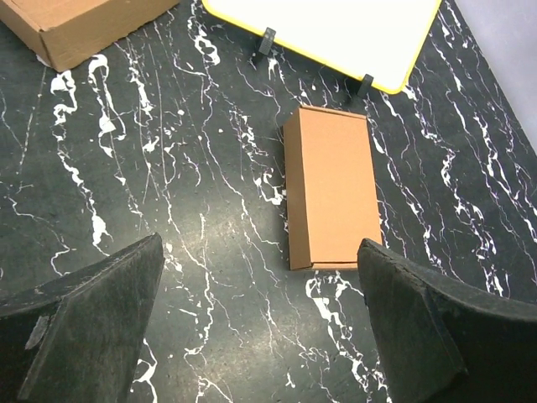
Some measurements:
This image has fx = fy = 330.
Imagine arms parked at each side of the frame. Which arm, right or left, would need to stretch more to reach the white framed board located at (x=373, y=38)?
Left
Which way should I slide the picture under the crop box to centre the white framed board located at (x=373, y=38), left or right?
Left
